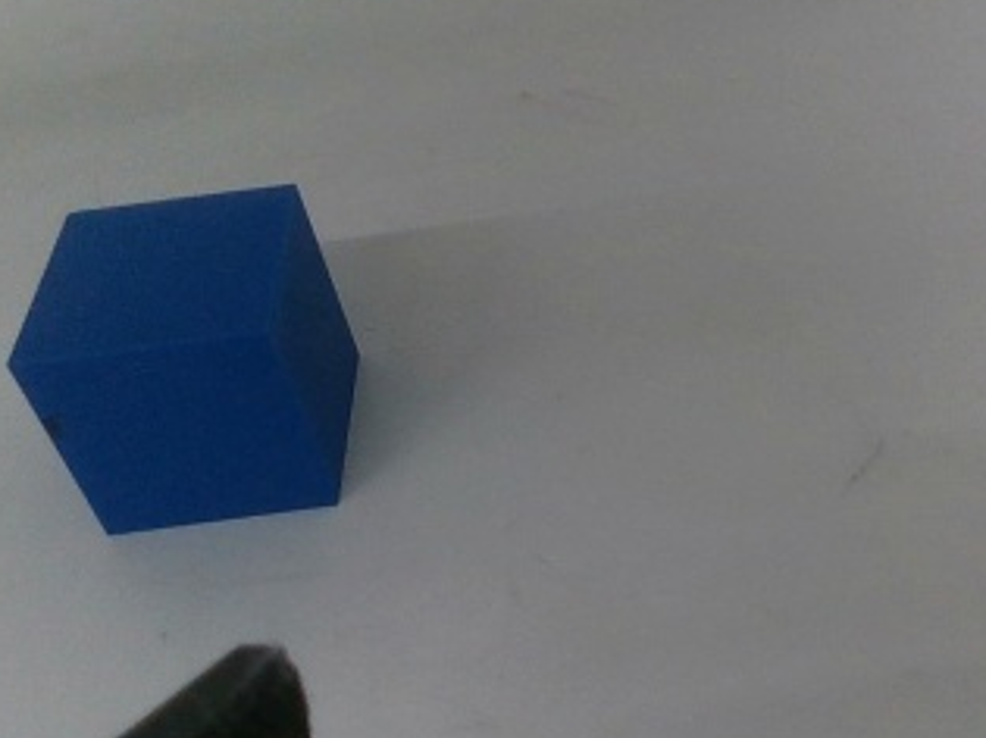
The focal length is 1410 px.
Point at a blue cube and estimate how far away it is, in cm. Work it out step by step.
Position in the image: (183, 358)
Opposite edges: (162, 200), (205, 519)
Size in the image = √((205 − 162)² + (519 − 200)²) = 322 px
True size ≈ 6.9 cm
Depth = focal length × true size ÷ size in the image = 1410 × 6.9 ÷ 322 = 30.2 cm
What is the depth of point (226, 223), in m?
0.300
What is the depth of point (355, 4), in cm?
48.5
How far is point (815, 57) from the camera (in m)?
0.429
